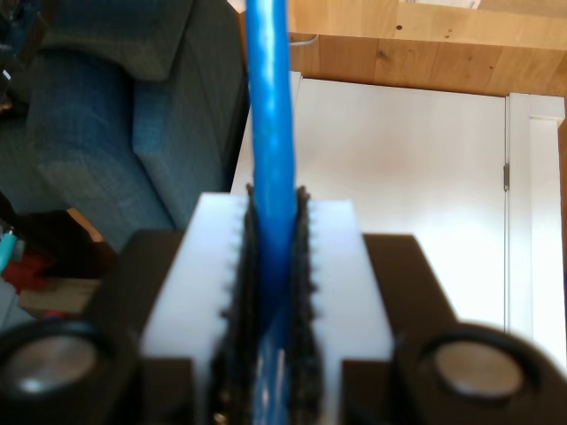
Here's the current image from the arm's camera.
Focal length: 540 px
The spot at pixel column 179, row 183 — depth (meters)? 1.27 m
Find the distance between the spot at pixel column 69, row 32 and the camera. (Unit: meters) 1.02 m
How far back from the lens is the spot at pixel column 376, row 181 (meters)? 1.80 m
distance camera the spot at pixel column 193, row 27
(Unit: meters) 1.28 m
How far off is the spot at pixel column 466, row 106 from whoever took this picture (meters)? 1.89 m
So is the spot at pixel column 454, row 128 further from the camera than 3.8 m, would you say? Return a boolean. false
